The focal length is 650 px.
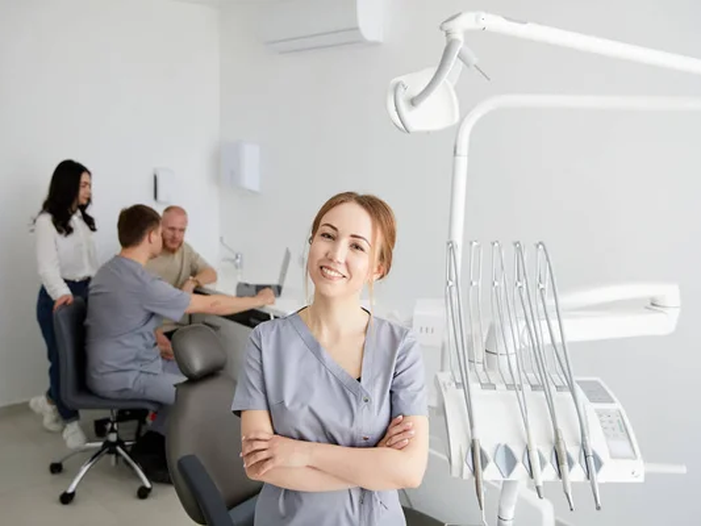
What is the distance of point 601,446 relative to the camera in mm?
1224

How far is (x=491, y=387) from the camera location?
1.34 m

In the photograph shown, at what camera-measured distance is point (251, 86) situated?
4.08 m

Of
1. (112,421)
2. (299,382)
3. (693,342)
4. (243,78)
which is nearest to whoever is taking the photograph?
(299,382)

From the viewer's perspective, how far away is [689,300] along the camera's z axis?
226 centimetres

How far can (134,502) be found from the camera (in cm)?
280

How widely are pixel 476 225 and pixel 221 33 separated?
2377 mm

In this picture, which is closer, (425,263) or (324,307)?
(324,307)

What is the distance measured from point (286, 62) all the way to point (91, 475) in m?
2.44

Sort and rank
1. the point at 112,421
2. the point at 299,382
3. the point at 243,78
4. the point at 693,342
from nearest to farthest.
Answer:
the point at 299,382, the point at 693,342, the point at 112,421, the point at 243,78

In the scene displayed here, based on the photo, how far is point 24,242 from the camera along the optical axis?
12.0ft

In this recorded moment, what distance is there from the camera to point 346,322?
1305 millimetres

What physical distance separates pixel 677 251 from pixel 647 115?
1.64 ft

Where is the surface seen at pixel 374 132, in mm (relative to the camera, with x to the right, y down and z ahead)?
(121, -671, 3360)

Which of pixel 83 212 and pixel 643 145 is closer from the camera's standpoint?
pixel 643 145

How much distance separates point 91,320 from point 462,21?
2152 mm

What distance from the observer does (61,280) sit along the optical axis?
3200 millimetres

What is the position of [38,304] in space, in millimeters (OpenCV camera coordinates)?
(-1602, 213, 3357)

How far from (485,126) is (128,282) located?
165cm

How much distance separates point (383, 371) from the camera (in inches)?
50.5

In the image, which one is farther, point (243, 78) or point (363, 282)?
point (243, 78)

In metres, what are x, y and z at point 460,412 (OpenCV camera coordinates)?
(0.21, 0.29, 1.27)

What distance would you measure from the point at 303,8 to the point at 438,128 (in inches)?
93.6
